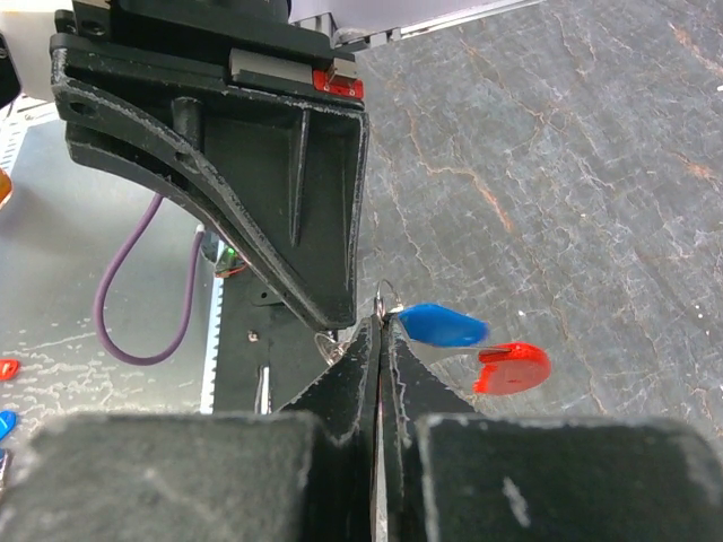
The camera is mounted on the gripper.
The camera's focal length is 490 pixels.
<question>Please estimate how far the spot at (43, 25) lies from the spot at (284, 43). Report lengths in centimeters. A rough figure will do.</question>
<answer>Just about 7 centimeters.</answer>
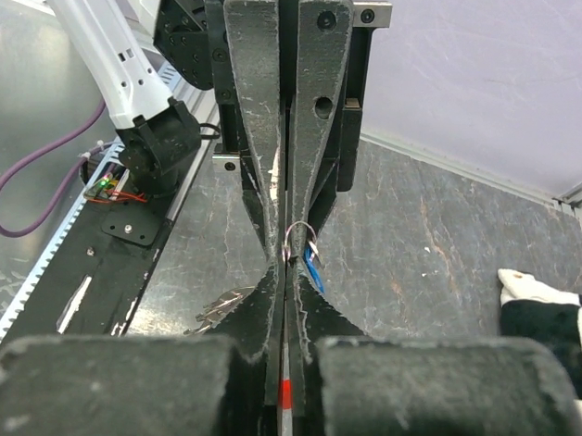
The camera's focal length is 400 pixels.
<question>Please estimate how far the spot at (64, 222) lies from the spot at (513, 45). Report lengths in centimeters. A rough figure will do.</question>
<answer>Just about 69 centimeters.</answer>
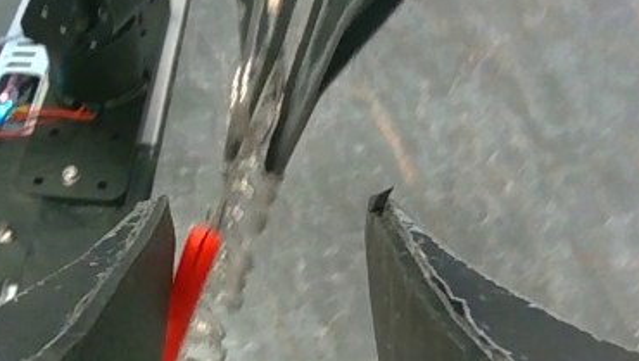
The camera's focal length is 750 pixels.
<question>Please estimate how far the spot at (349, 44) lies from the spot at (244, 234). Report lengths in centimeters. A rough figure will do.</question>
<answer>Just about 6 centimeters.</answer>
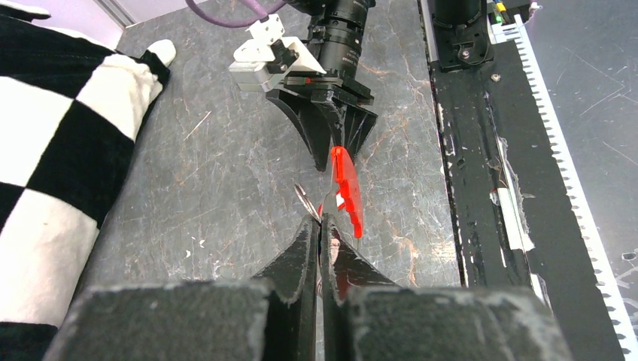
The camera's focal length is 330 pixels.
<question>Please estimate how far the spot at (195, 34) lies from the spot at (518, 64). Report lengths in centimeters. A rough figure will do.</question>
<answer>Just about 62 centimeters.</answer>
